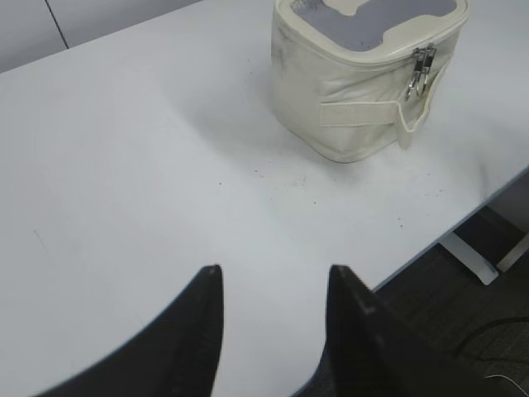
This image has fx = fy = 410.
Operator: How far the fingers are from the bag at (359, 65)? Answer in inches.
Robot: roughly 12.0 inches
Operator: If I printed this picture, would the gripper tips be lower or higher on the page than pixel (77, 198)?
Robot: lower
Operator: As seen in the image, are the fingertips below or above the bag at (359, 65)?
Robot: below
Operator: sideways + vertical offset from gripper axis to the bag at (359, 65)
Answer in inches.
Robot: right 3.2 inches; up 1.7 inches
